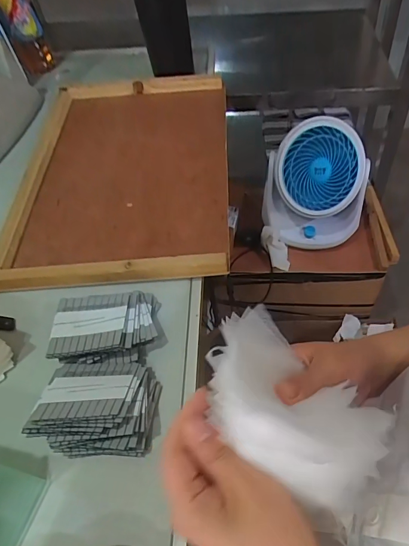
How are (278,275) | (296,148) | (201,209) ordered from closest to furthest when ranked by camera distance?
(201,209) → (296,148) → (278,275)

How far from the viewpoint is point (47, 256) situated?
1.750 feet

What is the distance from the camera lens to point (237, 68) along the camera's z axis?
5.945 ft

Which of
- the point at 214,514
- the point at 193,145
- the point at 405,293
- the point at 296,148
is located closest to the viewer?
the point at 214,514

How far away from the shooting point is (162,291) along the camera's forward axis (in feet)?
1.545

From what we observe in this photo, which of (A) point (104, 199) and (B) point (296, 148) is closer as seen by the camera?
(A) point (104, 199)

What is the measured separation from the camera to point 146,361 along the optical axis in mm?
405

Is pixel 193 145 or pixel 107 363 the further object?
pixel 193 145

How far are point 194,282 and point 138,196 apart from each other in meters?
0.192

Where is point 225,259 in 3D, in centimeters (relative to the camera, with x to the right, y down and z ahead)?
(2.9, -0.9, 45.9)

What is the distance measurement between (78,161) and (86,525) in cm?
53.6

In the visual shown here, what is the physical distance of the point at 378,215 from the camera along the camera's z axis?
1.019 metres

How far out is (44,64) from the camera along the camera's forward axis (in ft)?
2.947

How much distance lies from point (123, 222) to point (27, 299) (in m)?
0.163

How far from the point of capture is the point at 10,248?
533 mm

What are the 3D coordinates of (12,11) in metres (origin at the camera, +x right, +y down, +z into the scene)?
(-0.320, -0.429, 0.838)

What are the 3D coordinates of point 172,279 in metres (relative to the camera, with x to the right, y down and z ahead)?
(-0.035, 0.016, 0.474)

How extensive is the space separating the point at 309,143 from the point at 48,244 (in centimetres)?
55.7

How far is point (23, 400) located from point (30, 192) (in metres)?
0.332

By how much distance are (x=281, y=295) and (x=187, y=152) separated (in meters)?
0.474

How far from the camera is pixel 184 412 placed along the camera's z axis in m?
0.219

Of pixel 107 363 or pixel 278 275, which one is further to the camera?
pixel 278 275

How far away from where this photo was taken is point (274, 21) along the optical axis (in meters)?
1.449
